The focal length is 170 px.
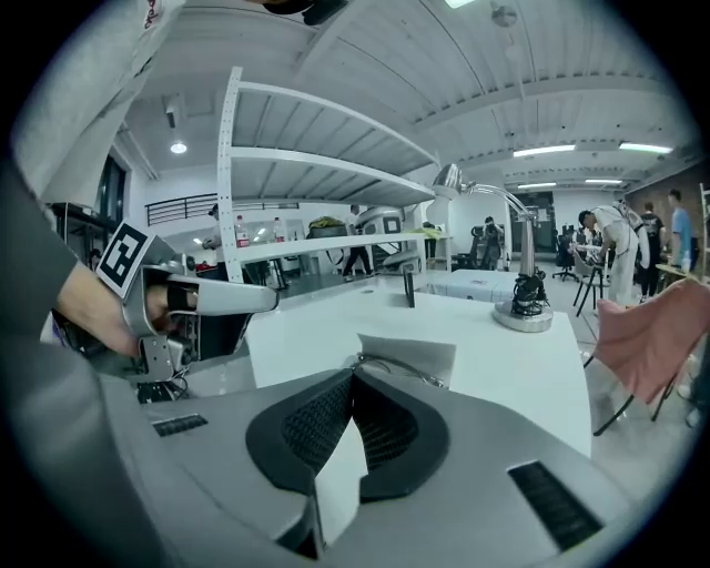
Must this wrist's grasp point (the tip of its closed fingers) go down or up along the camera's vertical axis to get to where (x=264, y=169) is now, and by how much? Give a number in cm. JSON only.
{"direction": "up", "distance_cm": 63.1}

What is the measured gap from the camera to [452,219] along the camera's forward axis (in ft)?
14.980

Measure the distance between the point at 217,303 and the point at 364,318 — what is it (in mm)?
399

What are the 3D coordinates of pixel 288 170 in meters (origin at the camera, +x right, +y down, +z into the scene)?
(-0.349, -0.607, 0.765)

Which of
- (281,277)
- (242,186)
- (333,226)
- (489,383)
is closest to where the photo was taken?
(489,383)

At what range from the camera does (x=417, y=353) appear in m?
0.223

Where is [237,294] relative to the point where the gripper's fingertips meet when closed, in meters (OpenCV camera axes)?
(-0.101, -0.043, 0.031)

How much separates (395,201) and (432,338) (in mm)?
1699

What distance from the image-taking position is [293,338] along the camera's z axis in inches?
16.19

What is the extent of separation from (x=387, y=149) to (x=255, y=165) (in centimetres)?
118.4

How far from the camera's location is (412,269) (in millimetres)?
1637

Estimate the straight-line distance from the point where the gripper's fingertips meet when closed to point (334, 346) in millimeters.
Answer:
271

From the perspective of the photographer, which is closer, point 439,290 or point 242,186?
point 242,186

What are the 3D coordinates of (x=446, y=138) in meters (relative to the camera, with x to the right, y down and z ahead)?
(1.707, -2.698, 2.289)

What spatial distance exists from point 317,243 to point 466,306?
0.644 meters

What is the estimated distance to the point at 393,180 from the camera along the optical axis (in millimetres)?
1041

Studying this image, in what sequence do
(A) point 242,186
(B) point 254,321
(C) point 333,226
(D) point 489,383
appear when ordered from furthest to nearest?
1. (C) point 333,226
2. (A) point 242,186
3. (B) point 254,321
4. (D) point 489,383

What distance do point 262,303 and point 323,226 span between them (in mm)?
1075

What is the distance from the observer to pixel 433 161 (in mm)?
1475

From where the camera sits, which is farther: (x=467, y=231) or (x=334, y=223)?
(x=467, y=231)

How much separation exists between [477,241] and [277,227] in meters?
3.187

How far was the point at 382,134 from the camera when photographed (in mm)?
1038

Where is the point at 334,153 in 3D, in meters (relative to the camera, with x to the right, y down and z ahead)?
(-0.177, -1.161, 1.273)

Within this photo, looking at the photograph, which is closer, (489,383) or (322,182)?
(489,383)

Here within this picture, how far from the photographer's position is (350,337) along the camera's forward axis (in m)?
0.389

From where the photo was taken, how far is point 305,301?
1.144 meters

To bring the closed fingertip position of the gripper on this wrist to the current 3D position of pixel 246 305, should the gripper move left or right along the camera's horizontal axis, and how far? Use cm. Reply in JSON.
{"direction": "left", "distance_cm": 9.5}
